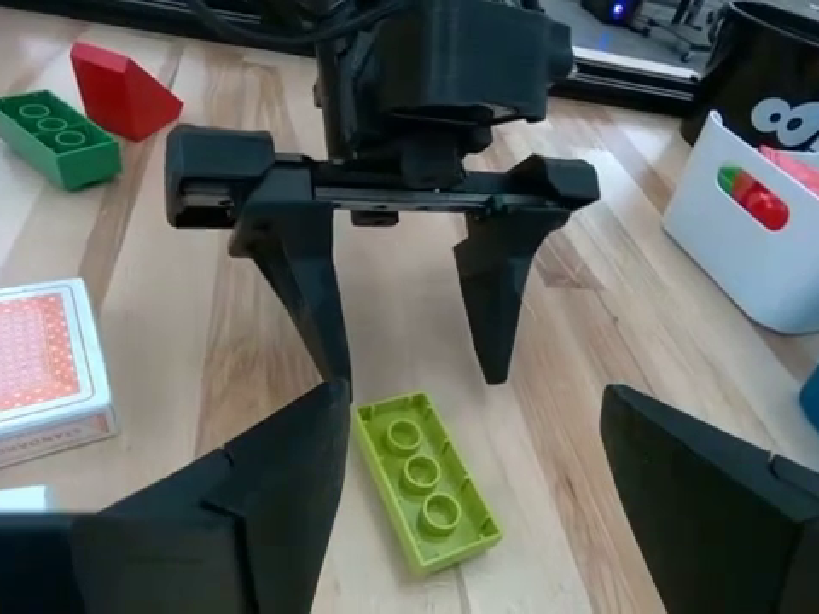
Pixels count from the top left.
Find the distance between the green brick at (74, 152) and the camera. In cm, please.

around 27.1 cm

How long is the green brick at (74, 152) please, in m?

around 0.070 m

